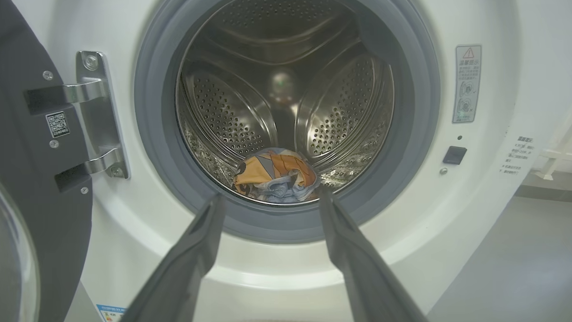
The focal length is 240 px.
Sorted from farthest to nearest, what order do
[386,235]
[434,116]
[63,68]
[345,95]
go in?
[345,95] > [386,235] > [434,116] > [63,68]

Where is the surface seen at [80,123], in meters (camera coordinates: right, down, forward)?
(-0.190, -0.034, 0.208)

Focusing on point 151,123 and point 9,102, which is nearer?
point 9,102

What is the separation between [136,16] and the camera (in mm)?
201

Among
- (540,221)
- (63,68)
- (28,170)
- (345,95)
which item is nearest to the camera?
(28,170)

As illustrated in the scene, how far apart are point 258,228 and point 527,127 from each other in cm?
34.0

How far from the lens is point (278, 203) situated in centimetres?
40.1

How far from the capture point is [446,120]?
10.68 inches

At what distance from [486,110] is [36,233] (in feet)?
1.479

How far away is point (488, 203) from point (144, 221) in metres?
0.449

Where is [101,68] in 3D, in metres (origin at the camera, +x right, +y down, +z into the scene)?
(-0.178, -0.089, 0.217)

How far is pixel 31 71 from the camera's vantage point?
159mm

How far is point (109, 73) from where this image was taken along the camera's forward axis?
222 millimetres

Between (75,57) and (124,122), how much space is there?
73 millimetres

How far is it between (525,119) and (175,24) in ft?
1.212

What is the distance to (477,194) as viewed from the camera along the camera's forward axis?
0.985ft

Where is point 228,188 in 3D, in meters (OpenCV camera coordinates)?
(-0.095, 0.045, 0.390)

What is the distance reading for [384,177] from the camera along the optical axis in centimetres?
31.5

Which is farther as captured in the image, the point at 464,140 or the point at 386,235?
the point at 386,235

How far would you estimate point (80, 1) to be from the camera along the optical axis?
0.189 metres

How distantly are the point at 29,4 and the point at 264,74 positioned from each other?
39.3 centimetres

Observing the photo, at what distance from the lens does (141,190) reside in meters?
0.291

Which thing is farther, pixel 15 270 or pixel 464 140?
pixel 464 140
